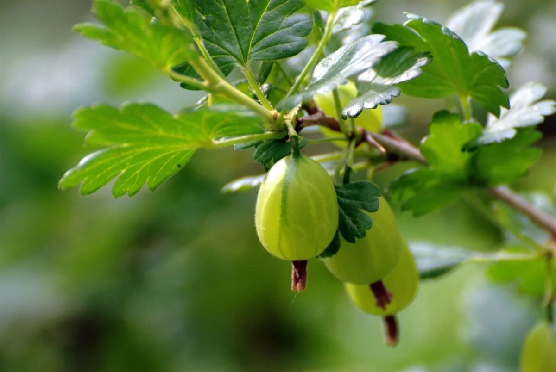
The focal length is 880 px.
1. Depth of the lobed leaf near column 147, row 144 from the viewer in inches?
6.3in from the camera.
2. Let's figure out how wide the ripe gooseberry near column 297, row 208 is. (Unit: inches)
0.6in or so.
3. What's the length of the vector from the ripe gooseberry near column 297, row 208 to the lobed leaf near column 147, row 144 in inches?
Close to 1.2in.
